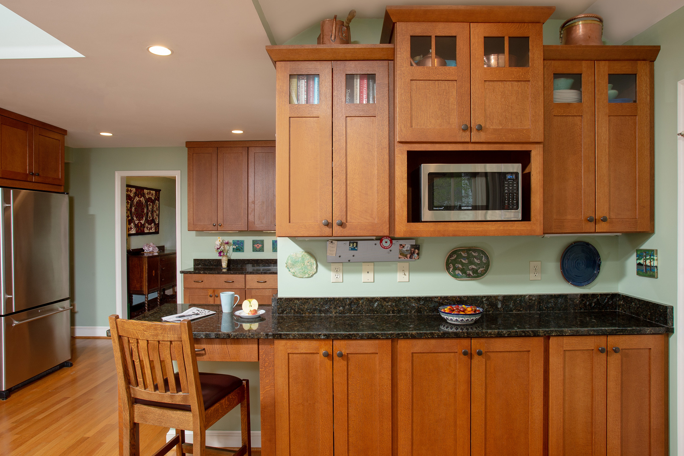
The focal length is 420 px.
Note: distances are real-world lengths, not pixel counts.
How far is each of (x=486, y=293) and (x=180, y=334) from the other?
165 centimetres

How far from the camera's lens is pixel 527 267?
2398 mm

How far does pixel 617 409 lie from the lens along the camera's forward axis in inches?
77.8

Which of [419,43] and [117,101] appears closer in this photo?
[419,43]

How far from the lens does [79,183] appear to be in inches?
199

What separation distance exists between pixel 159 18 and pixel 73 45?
63 cm

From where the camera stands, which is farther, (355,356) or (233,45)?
(233,45)

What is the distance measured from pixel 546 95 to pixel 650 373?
1457 millimetres

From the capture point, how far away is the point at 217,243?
4899 millimetres

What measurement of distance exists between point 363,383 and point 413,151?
3.80 feet

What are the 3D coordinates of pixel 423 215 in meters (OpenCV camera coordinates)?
(0.40, -0.06, 2.04)

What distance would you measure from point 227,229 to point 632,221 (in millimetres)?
3852

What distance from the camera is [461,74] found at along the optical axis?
2016 millimetres

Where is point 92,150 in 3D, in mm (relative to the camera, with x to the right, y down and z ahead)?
(-3020, -934, 5065)

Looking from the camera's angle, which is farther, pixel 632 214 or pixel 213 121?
pixel 213 121

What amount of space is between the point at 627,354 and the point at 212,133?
400 cm

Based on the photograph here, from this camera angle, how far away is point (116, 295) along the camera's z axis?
501 cm

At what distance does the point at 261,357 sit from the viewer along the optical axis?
198 cm

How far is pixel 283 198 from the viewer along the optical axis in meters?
2.08

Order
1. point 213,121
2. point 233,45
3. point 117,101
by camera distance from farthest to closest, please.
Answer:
point 213,121
point 117,101
point 233,45

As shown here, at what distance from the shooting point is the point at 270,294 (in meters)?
4.49

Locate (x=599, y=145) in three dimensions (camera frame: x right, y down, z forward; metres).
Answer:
(1.31, -0.42, 2.14)

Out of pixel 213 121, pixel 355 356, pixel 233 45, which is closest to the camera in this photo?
pixel 355 356
